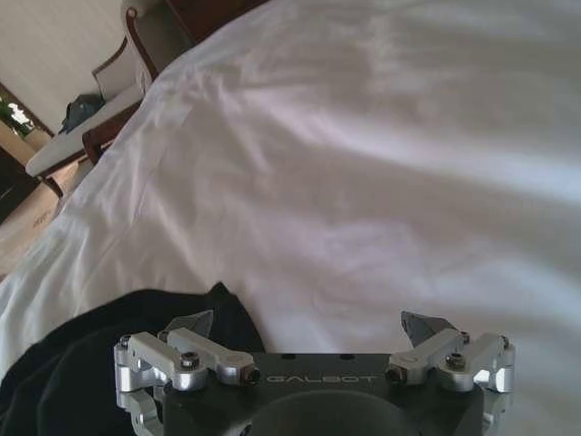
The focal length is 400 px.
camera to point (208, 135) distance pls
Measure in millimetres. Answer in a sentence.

Measured from the camera, point (208, 135) is 660 millimeters away.

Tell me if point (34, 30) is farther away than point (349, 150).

Yep

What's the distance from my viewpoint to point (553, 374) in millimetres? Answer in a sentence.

The distance between the lens and point (553, 374) is 189 millimeters.

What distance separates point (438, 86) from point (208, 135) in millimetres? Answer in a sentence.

As the crow flies, point (438, 86) to point (208, 135) is 398 millimeters.

